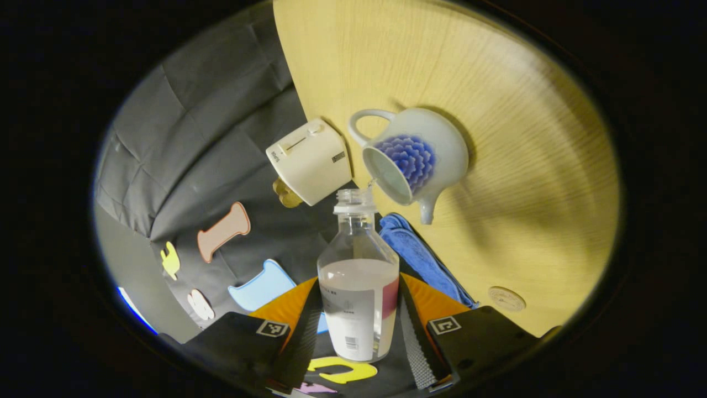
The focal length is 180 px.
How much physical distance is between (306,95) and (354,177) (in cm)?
32.3

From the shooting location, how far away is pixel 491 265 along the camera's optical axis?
17.1 centimetres

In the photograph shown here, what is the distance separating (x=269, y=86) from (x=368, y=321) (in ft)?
2.53

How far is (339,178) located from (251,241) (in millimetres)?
427

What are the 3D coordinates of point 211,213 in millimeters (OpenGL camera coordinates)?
(-649, -59, -613)

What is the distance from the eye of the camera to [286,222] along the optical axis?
582mm

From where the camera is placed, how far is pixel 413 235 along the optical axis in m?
0.39

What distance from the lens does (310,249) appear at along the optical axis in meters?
0.55

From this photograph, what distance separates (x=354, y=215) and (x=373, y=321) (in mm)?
89

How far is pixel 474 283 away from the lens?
24.2 centimetres

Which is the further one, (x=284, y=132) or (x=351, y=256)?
(x=284, y=132)

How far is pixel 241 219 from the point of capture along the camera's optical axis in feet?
1.95

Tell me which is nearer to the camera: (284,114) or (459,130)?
(459,130)

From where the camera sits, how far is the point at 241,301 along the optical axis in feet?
1.60

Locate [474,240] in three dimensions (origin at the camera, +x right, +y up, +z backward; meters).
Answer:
(0.152, -0.054, -0.180)

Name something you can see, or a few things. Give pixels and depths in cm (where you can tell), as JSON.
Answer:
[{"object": "brown slice", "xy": [284, 193], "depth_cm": 44.8}, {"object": "blue cloth", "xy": [420, 254]}, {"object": "clear water bottle", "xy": [358, 243]}, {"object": "round coaster", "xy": [506, 298]}, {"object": "wooden bench", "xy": [525, 166]}, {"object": "white teapot", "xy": [442, 149], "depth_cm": 10.0}]

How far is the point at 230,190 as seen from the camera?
64.3 centimetres

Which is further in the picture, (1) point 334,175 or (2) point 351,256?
(1) point 334,175
